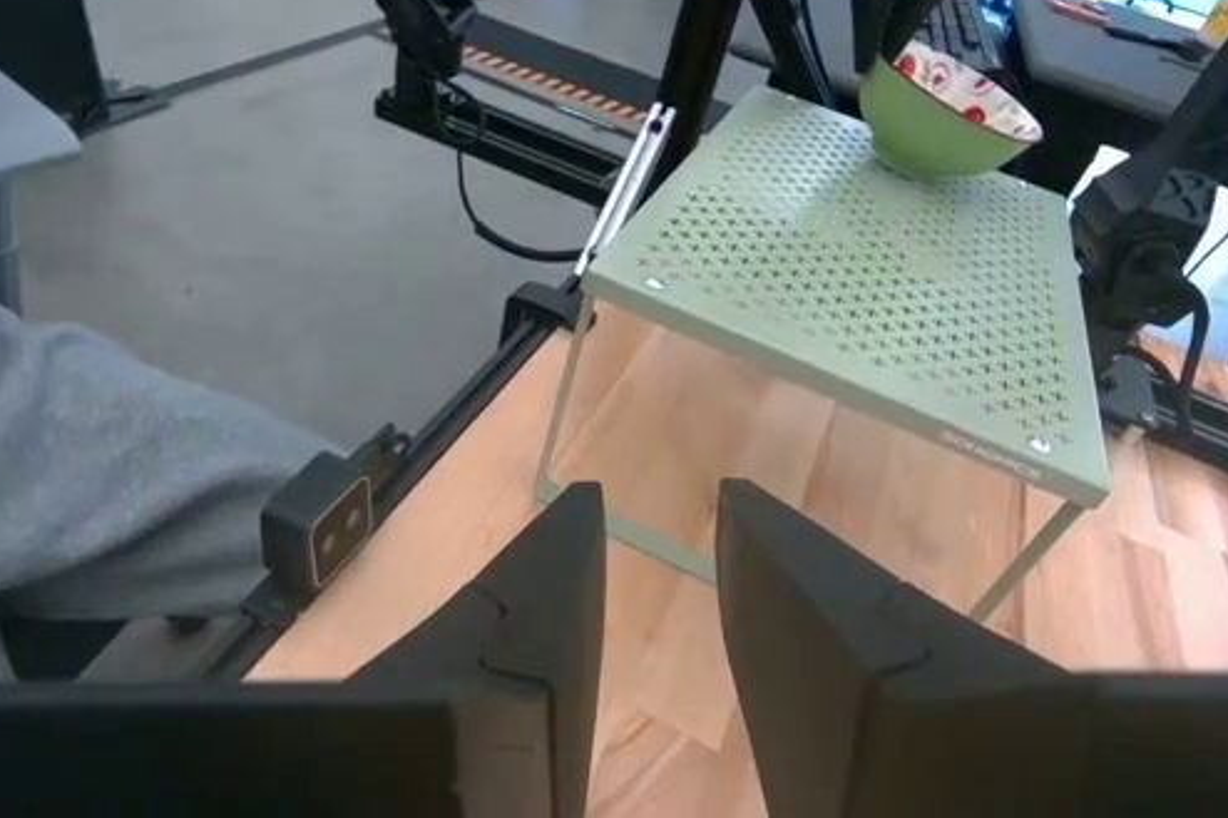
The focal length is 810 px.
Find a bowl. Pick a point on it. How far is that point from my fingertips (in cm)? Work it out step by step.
Where the fingertips would meet: pixel (667, 516), depth ≈ 10.9 cm
Bowl: pixel (953, 125), depth ≈ 46.2 cm
Forward = object depth − fingertip depth = 46.2 − 10.9 = 35.3 cm
Right of the fingertips ≈ 19.9 cm
Down from the fingertips ≈ -16.4 cm
Straight-line distance = √(forward² + right² + down²) = √(35.3² + 19.9² + (-16.4)²) = 43.7 cm
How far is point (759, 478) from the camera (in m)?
0.506
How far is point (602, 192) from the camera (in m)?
0.725
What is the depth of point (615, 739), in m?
0.359
